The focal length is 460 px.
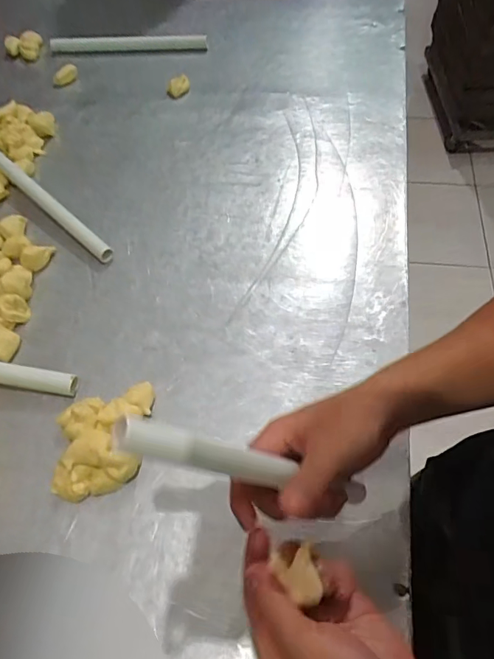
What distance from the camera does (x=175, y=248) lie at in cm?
57.3

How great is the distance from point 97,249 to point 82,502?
0.30 meters

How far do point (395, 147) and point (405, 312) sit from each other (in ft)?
0.89

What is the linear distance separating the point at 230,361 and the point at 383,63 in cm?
57.1

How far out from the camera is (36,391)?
482 millimetres

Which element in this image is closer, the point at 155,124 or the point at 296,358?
the point at 296,358

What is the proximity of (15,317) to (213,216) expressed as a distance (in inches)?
10.58

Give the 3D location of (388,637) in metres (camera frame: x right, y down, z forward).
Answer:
(0.086, 0.187, 0.278)

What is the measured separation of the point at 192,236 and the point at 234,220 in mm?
58

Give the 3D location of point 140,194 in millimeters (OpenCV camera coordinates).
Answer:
(-142, -181, 614)

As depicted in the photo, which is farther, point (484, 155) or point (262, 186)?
point (484, 155)

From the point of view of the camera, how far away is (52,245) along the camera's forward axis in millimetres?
586

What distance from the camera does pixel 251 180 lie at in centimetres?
63.6

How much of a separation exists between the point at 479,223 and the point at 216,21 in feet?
3.97

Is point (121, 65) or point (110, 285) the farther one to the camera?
point (121, 65)

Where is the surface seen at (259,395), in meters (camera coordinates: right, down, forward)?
(0.013, 0.068, 0.473)

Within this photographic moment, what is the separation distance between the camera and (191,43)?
77.9 cm

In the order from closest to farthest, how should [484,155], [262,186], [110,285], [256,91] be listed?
[110,285]
[262,186]
[256,91]
[484,155]

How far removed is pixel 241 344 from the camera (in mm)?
505

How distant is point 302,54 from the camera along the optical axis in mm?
776

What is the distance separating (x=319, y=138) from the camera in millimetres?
662

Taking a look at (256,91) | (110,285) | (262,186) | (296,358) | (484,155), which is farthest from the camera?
(484,155)

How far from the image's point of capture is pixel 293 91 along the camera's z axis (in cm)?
72.5
